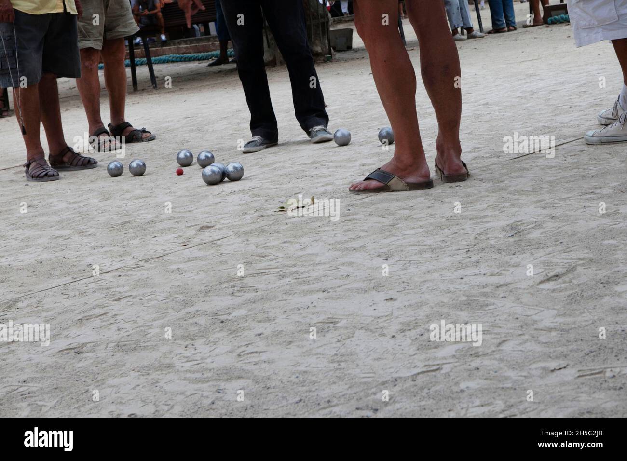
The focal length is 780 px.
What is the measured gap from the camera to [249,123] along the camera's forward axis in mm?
6180

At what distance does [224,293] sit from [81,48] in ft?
15.2

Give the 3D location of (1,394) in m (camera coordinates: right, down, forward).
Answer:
(-0.79, 0.41, 1.97)

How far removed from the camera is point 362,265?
103 inches

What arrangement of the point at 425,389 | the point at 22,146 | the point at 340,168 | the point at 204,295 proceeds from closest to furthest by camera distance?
the point at 425,389, the point at 204,295, the point at 340,168, the point at 22,146

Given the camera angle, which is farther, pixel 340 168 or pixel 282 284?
pixel 340 168

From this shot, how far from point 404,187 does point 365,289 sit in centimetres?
125

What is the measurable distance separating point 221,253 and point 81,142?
14.6 ft

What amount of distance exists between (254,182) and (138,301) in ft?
5.93

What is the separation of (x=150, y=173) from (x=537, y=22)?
10.7 m

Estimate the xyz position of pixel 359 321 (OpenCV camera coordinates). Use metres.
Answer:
(0.13, 0.25, 2.14)

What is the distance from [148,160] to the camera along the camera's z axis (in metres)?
5.64

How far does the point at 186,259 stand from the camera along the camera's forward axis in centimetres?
295

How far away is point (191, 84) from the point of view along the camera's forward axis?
37.4 ft

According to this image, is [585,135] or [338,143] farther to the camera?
[338,143]

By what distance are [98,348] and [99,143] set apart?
4.59 m

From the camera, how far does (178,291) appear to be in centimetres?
260

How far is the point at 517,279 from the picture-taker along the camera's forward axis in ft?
7.44

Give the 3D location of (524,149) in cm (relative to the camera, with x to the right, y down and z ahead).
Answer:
(111, -42, 408)

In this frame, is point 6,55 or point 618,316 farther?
point 6,55

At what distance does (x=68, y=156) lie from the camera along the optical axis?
565 centimetres

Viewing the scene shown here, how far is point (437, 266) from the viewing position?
247cm

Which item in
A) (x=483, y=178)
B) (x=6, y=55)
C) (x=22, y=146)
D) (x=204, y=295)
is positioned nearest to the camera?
(x=204, y=295)
